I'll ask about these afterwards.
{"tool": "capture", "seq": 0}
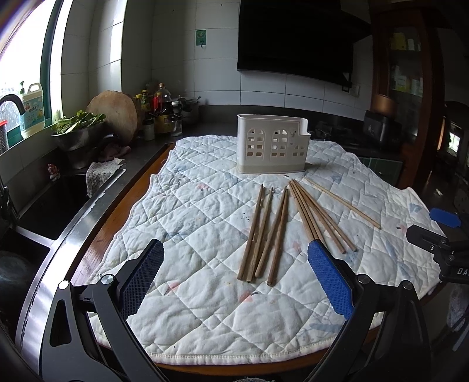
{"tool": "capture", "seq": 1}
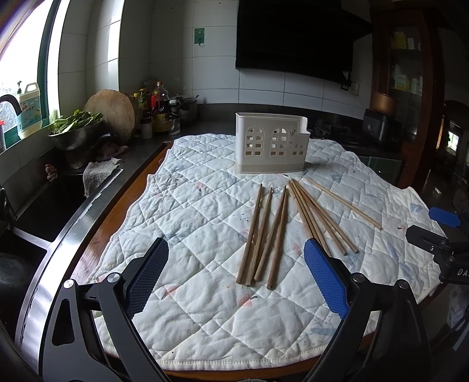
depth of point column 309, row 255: 10.4 cm.
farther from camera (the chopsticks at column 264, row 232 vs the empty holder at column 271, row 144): The empty holder.
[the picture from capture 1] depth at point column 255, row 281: 20.4 cm.
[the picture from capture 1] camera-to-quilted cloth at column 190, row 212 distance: 31.8 cm.
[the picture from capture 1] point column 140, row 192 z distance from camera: 38.3 cm.
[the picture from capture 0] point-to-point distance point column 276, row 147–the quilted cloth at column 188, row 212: 26.1 cm.
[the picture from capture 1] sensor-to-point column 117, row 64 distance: 60.6 cm.
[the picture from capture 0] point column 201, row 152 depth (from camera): 59.2 cm.
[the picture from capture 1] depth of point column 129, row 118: 63.6 cm.
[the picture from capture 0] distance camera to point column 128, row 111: 63.1 cm.
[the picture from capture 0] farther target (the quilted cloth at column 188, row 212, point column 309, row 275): The quilted cloth at column 188, row 212.
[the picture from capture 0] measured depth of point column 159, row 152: 68.7 cm.
